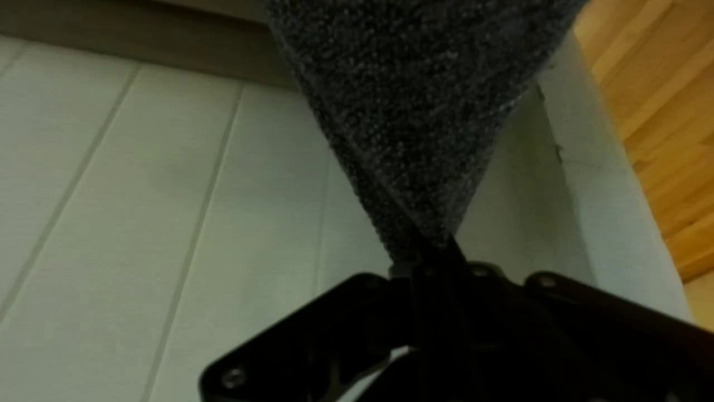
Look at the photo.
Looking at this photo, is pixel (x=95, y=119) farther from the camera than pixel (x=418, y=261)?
Yep
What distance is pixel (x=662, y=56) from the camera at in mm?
Maybe 1017 millimeters.
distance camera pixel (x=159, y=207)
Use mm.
That's 273 millimeters.
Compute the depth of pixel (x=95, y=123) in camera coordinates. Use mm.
I'd estimate 294 millimeters.
